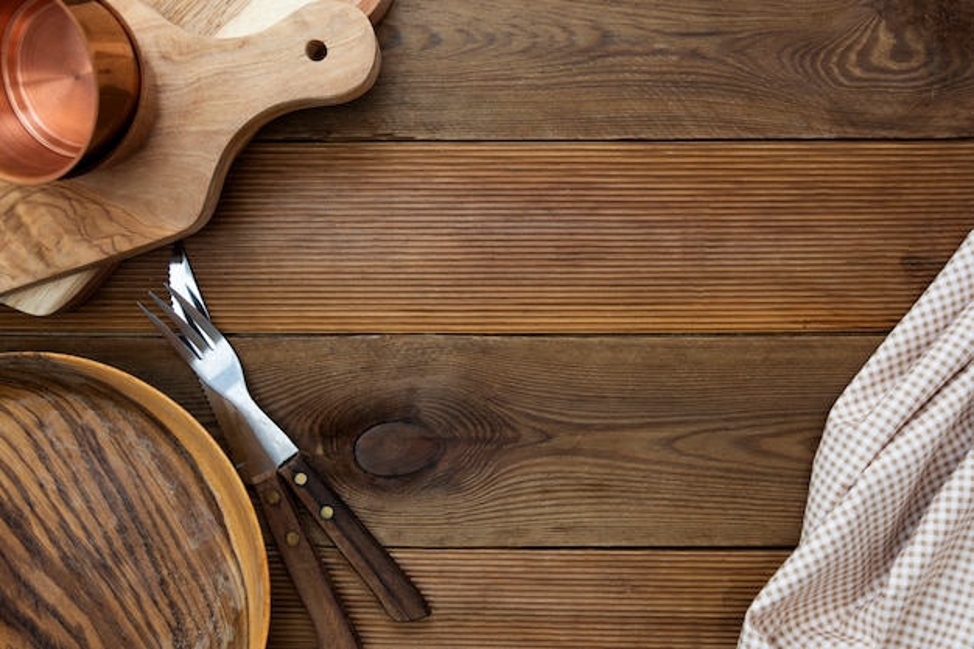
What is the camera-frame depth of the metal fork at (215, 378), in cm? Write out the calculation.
Opposite edges: (155, 293), (275, 470)
Actual size across the view: about 14.9 cm
Apparent size = sqrt((275 - 155)^2 + (470 - 293)^2) = 214 px
Focal length: about 860 px
Depth = focal length * actual size / apparent size = 860 * 14.9 / 214 = 59.9 cm
